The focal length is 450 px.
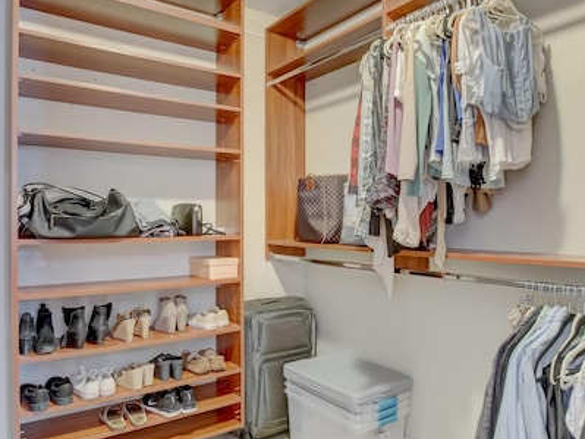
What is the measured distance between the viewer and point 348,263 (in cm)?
231

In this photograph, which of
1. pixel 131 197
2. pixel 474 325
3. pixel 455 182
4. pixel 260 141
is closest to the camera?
pixel 455 182

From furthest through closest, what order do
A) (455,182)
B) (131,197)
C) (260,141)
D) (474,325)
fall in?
(260,141) > (131,197) > (474,325) > (455,182)

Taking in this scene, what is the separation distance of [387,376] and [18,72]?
2109 millimetres

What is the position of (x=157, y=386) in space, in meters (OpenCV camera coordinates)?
(-0.64, 0.79, 2.09)

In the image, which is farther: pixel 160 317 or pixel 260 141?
pixel 260 141

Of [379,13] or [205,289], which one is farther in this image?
[205,289]

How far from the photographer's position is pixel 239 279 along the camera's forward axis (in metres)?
2.32

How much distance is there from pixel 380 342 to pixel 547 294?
95 cm

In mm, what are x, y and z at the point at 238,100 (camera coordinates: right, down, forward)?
(-284, -619, 2351)

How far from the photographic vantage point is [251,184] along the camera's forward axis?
2.75 m

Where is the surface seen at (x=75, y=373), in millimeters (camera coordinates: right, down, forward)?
(-1057, 750, 2149)

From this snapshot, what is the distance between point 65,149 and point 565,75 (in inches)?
84.5

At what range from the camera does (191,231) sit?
2236 millimetres

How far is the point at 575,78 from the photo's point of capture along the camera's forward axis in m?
1.63

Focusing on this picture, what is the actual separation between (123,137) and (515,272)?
76.3 inches

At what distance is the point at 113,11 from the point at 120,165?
2.39 ft

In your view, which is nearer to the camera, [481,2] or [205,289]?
[481,2]

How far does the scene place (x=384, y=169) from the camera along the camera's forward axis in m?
1.67

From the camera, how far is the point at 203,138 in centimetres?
254

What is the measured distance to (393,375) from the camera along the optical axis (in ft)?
7.19

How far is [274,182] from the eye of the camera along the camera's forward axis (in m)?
2.76

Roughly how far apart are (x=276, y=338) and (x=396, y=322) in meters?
0.65
